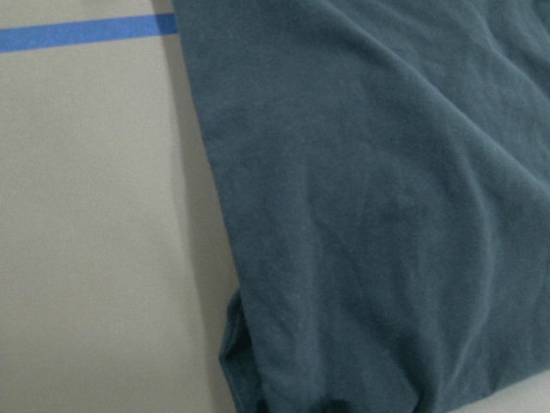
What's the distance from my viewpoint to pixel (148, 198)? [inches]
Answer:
6.4 inches
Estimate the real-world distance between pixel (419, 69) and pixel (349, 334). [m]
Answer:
0.130 meters
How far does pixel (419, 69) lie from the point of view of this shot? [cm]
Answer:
19.6 centimeters
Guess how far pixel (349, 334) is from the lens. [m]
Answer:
0.166 meters
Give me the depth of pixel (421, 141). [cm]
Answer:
18.2 centimeters
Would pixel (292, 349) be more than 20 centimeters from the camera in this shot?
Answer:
No
